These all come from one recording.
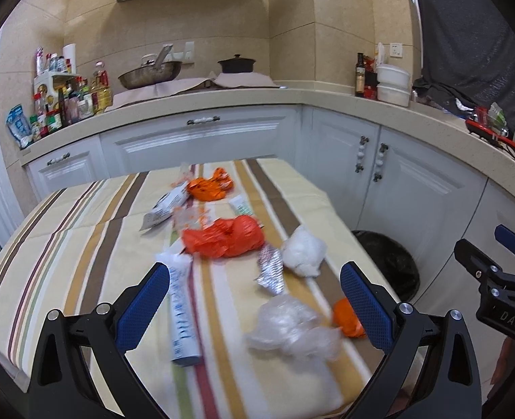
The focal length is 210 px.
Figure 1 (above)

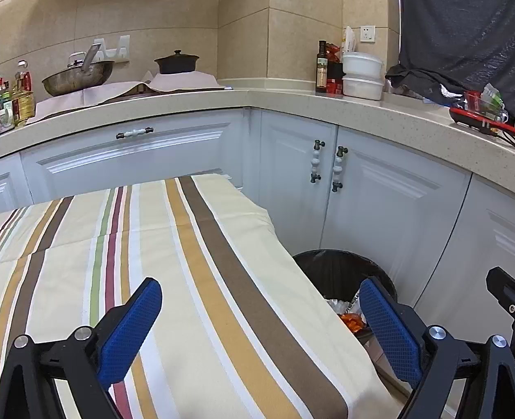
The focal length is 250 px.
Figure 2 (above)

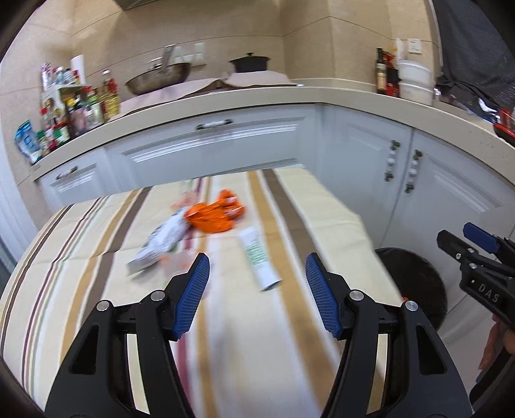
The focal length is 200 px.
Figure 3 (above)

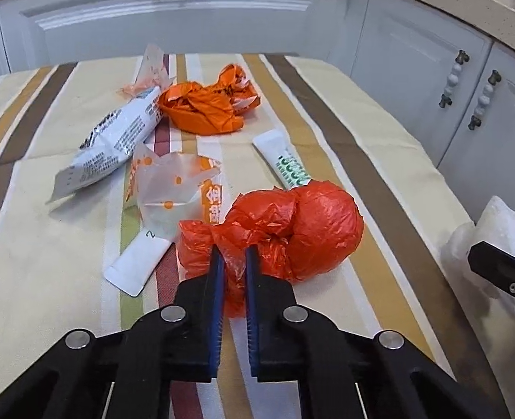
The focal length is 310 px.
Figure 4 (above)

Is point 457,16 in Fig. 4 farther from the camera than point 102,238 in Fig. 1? Yes
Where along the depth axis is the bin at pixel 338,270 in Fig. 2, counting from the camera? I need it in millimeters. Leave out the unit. 595
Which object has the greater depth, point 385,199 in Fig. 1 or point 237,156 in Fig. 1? point 237,156 in Fig. 1
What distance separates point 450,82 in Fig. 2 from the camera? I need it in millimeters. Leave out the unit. 669
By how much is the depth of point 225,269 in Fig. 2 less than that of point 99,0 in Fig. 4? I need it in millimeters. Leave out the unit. 136
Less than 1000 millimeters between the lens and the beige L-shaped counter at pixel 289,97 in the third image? Yes
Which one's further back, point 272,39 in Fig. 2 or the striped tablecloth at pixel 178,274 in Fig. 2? point 272,39 in Fig. 2
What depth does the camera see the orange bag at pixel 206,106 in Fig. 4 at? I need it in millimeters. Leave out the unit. 224
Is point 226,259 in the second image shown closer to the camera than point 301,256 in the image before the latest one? No
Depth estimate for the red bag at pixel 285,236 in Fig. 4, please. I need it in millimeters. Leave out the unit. 136
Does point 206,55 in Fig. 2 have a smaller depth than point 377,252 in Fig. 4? No
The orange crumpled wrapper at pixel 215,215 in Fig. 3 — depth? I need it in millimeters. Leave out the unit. 264
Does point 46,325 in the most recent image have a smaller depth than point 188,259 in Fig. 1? Yes
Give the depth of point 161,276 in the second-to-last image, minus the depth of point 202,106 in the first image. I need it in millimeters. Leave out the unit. -424
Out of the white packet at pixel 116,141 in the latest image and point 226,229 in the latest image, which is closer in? point 226,229 in the latest image
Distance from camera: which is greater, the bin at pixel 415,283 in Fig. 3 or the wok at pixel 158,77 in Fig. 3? wok
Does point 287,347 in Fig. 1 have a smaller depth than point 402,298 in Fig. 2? Yes
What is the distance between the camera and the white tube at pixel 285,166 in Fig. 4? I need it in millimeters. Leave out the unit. 208
